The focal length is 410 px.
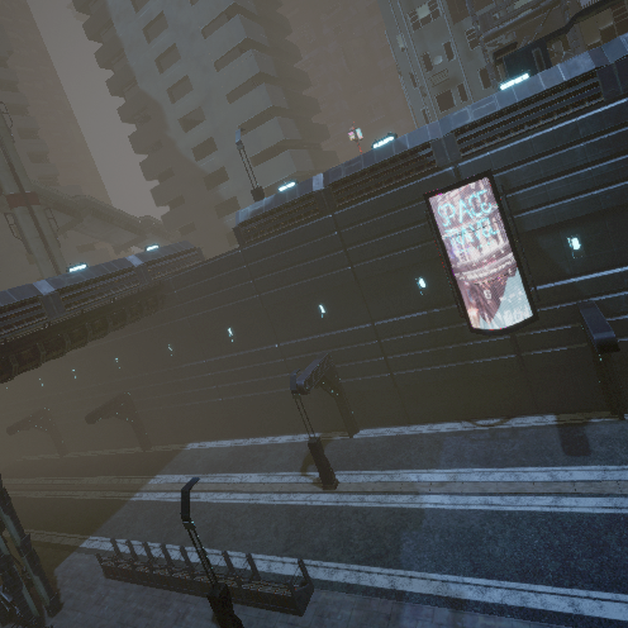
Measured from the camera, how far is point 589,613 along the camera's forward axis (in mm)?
11665

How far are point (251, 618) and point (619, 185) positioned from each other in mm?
20281

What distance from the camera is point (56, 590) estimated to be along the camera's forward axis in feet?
64.3

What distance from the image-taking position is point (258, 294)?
2367 centimetres

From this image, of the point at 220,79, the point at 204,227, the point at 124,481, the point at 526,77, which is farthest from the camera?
the point at 204,227

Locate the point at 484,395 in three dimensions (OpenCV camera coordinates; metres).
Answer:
(8.07, 3.79, 20.58)

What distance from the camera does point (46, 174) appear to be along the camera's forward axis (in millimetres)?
45897

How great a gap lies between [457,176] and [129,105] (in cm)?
3671

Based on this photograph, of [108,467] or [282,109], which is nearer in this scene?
[108,467]

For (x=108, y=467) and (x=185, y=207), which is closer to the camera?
(x=108, y=467)

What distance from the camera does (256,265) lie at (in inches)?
898

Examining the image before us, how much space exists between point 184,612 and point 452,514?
10.7 meters

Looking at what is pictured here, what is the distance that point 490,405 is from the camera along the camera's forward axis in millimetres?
20626

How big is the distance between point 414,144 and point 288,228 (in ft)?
25.0

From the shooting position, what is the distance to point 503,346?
62.9 feet

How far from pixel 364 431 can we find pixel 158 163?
33.4m

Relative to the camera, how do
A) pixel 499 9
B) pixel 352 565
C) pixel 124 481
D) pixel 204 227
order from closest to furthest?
1. pixel 352 565
2. pixel 499 9
3. pixel 124 481
4. pixel 204 227

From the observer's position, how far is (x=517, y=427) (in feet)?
64.1

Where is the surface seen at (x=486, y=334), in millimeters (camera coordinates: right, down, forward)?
(7329, 790, 18148)

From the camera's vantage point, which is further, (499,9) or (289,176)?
(289,176)

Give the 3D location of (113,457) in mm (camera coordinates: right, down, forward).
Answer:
(-16446, 11570, 33015)

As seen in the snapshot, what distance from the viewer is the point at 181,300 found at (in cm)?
2597

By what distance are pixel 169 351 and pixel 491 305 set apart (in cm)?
2077
